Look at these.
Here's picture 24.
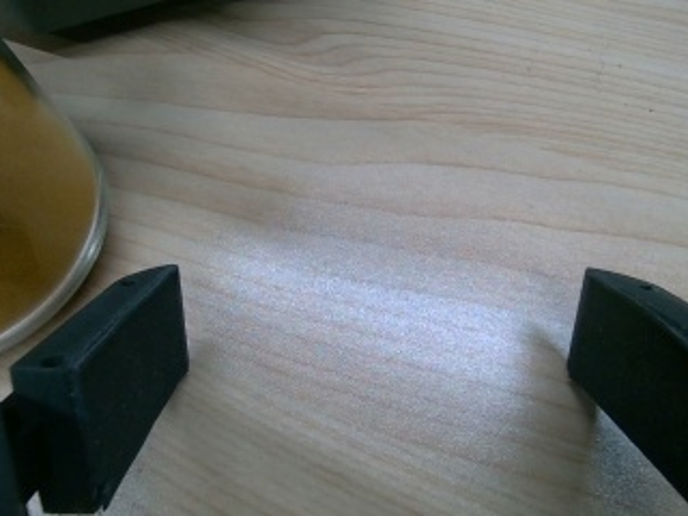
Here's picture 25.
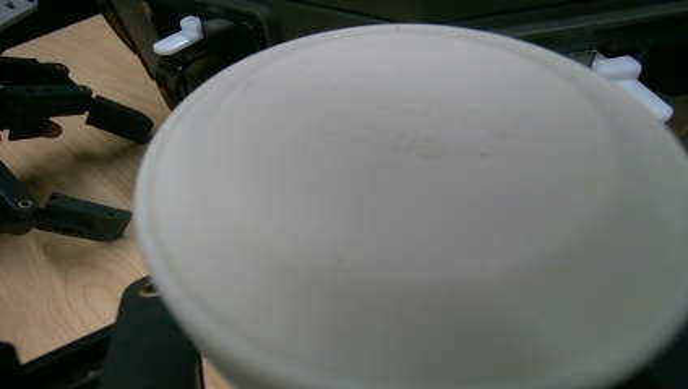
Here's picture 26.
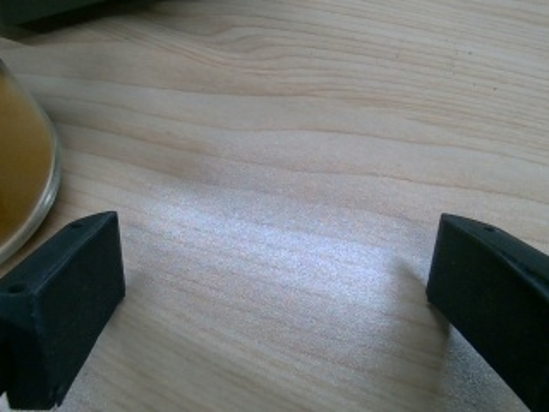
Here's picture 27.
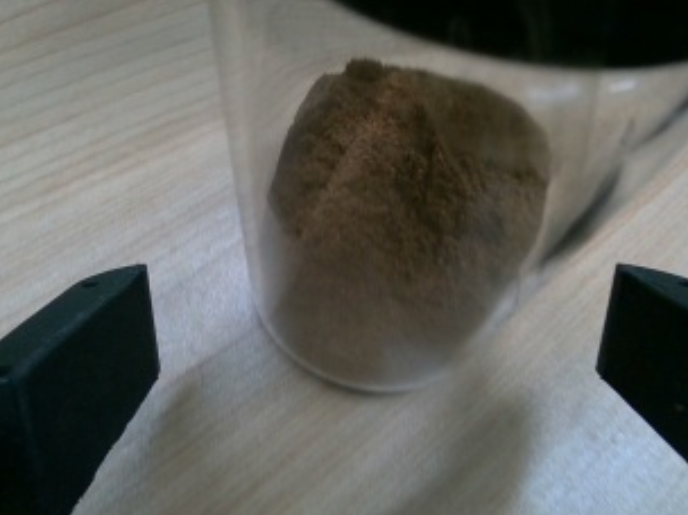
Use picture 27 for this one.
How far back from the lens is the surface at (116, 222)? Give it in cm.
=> It's roughly 12.5 cm from the lens.
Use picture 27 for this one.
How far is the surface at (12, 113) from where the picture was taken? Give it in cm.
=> Its depth is about 13.8 cm.
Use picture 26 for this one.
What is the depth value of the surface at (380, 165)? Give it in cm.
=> 6.6 cm, roughly.
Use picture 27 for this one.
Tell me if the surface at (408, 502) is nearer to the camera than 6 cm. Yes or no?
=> No
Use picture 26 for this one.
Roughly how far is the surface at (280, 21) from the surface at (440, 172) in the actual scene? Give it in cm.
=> They're about 4.8 cm apart.
